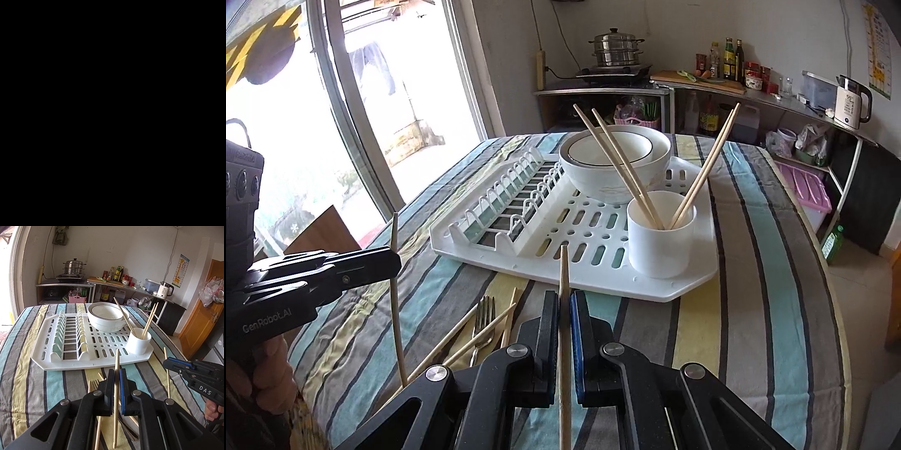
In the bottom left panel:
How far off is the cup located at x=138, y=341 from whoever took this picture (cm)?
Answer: About 30.2 centimeters from the camera.
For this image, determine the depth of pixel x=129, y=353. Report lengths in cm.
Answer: Its depth is about 32.9 centimeters.
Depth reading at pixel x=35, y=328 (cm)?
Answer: 34.3 centimeters from the camera.
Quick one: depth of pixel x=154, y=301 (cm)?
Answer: Roughly 173.0 centimeters from the viewpoint.
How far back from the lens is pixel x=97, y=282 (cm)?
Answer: About 109.6 centimeters.
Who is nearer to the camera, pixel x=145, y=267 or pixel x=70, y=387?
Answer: pixel x=70, y=387
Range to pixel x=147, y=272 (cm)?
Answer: Somewhere near 143.2 centimeters.
